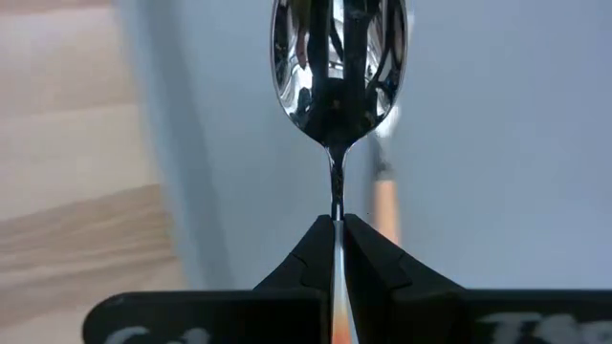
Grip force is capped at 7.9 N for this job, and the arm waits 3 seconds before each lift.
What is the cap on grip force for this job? The grip force is capped at 7.9 N.
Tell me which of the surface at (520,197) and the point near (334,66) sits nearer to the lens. the point near (334,66)
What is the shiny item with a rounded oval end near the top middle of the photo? A spoon
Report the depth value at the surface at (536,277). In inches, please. 9.4 in
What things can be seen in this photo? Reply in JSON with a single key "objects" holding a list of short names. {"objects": ["metal spoon", "black gripper", "grey tray", "blurry utensil with an orange handle", "wood-look surface"]}
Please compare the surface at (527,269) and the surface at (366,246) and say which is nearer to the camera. the surface at (366,246)
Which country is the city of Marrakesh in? Morocco
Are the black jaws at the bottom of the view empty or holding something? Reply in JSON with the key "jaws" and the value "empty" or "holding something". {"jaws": "holding something"}
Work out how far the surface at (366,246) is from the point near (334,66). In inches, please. 2.0 in
